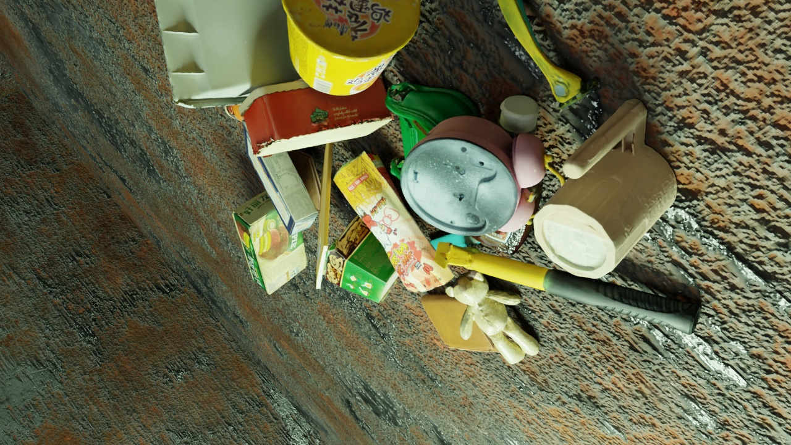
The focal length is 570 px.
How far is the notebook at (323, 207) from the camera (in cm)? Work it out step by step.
Opposite edges: (328, 143), (320, 288)
True size ≈ 22.2 cm
Apparent size = √((328 - 320)² + (288 - 143)²) = 145 px
Distance = focal length · true size / apparent size = 570 · 22.2 / 145 = 87.3 cm
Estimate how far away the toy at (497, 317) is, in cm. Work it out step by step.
Opposite edges: (474, 271), (511, 364)
True size ≈ 14.1 cm
Apparent size = √((511 - 474)² + (364 - 271)²) = 100 px
Distance = focal length · true size / apparent size = 570 · 14.1 / 100 = 80.4 cm
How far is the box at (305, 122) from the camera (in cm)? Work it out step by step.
Opposite edges: (242, 123), (386, 94)
True size ≈ 17.7 cm
Apparent size = √((386 - 242)² + (123 - 94)²) = 147 px
Distance = focal length · true size / apparent size = 570 · 17.7 / 147 = 68.6 cm
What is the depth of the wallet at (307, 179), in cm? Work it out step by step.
Opposite edges: (290, 151), (319, 209)
True size ≈ 11.7 cm
Apparent size = √((319 - 290)² + (209 - 151)²) = 65 px
Distance = focal length · true size / apparent size = 570 · 11.7 / 65 = 102.6 cm
